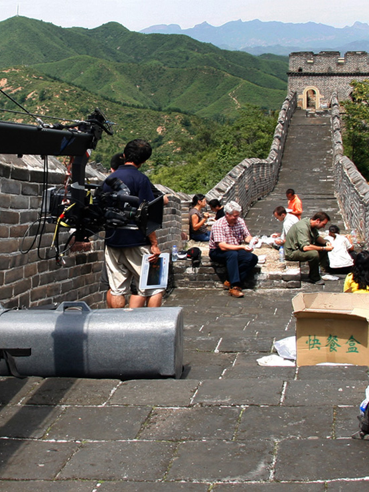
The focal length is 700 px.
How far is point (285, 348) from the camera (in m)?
5.812
